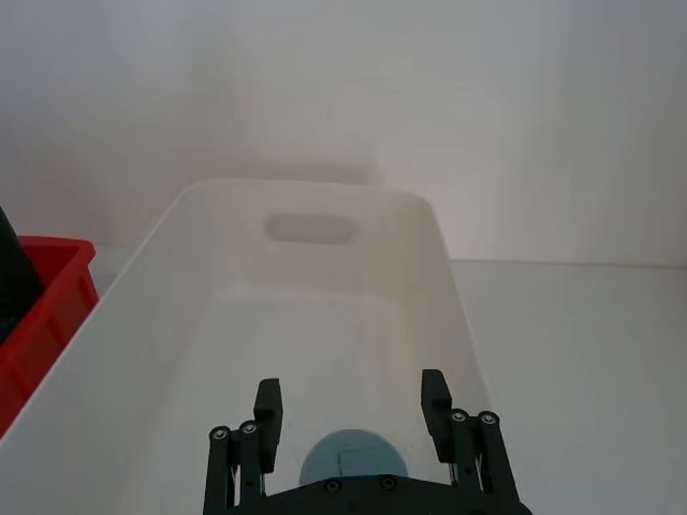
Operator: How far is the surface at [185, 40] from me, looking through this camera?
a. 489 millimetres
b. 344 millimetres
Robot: b. 344 millimetres
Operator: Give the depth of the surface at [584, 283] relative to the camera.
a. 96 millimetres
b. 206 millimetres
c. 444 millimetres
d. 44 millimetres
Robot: c. 444 millimetres
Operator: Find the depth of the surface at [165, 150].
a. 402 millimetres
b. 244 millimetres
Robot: a. 402 millimetres
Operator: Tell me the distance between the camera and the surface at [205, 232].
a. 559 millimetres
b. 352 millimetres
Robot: b. 352 millimetres
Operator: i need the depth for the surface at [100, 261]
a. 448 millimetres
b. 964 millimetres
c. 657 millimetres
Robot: a. 448 millimetres
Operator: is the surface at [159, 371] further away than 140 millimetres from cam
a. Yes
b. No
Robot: a. Yes
